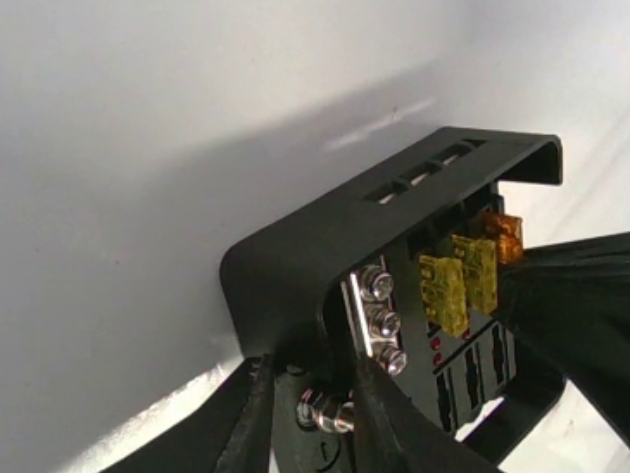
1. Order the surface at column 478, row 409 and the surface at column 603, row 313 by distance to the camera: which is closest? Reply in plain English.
The nearer to the camera, of the surface at column 478, row 409 and the surface at column 603, row 313, is the surface at column 603, row 313.
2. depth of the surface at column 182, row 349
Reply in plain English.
The surface at column 182, row 349 appears at a camera distance of 14.4 cm.
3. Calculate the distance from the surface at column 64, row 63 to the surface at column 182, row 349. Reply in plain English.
Measured in 3D, the distance from the surface at column 64, row 63 to the surface at column 182, row 349 is 6.2 cm.
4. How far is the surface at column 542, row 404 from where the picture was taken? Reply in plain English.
The camera is separated from the surface at column 542, row 404 by 20.0 cm.
